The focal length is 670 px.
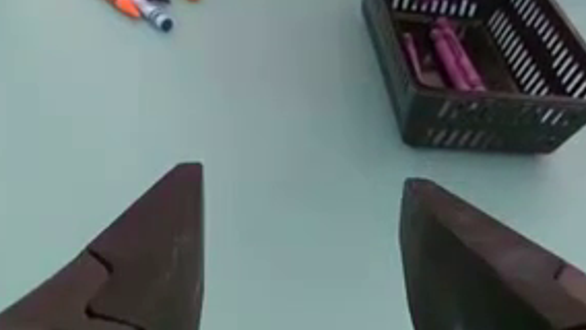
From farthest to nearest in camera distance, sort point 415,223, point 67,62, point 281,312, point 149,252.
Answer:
point 67,62 > point 281,312 > point 415,223 > point 149,252

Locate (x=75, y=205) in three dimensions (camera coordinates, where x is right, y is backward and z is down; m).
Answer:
(-0.098, -0.297, 0.018)

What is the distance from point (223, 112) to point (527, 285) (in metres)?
0.297

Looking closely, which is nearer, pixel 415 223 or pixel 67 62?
pixel 415 223

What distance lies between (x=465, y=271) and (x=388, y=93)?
323 millimetres

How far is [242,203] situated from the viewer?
31.9cm

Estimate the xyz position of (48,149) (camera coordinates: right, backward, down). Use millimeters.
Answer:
(-118, -315, -7)

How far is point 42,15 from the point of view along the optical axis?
0.386 meters

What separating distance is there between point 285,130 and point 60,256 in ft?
0.449

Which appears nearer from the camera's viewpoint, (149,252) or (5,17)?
(149,252)

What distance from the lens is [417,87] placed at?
13.59 inches

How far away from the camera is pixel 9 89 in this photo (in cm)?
33.8

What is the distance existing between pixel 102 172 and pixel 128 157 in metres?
0.016

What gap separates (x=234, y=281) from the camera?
0.940 feet

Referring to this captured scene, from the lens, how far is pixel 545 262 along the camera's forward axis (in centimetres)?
7.8

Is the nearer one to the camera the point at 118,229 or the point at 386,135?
the point at 118,229

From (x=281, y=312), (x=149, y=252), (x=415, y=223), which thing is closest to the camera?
(x=149, y=252)

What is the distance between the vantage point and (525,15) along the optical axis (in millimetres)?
430

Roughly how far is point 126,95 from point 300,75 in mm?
105

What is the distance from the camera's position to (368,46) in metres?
0.433

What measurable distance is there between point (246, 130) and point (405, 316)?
0.125 meters

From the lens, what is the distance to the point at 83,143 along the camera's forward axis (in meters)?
0.324

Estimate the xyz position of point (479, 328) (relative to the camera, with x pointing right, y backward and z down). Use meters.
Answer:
(0.022, -0.082, 0.019)
